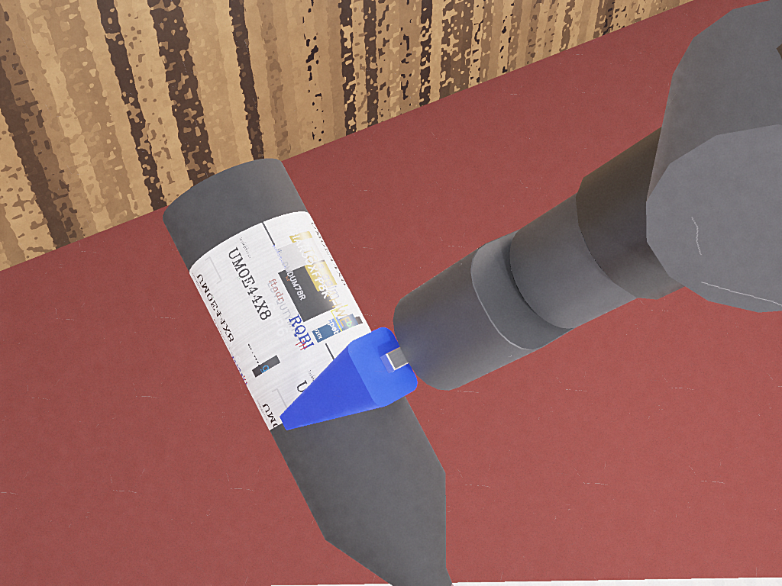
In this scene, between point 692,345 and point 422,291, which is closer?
point 422,291

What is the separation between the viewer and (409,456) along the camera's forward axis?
0.518 m

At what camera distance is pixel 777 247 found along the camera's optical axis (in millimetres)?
293

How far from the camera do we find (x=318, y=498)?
1.700ft

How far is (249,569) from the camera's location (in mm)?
1594

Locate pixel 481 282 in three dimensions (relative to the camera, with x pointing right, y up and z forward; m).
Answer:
(0.040, 0.005, 0.377)

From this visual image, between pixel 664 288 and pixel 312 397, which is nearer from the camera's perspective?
pixel 664 288

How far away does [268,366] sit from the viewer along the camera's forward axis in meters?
0.518

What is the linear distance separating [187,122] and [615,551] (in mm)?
1467

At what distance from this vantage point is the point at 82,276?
2146 millimetres

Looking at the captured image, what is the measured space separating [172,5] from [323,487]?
68.71 inches

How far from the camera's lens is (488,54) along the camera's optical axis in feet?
8.849

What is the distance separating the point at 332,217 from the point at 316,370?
1.805 meters

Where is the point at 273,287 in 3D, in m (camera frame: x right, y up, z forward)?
(-0.072, 0.004, 0.518)

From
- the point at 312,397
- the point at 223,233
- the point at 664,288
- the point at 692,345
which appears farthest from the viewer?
the point at 692,345

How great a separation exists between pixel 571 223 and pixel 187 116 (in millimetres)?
1985

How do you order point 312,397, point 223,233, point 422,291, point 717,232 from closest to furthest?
point 717,232 < point 422,291 < point 312,397 < point 223,233

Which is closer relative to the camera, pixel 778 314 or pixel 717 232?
pixel 717 232

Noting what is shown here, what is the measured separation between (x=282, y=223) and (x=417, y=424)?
0.504 feet

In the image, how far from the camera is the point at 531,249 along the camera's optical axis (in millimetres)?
378

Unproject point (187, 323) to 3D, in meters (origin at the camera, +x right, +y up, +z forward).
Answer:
(-0.488, -0.072, 2.032)

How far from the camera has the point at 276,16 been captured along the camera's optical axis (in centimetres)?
217.2

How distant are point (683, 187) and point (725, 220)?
0.064 ft
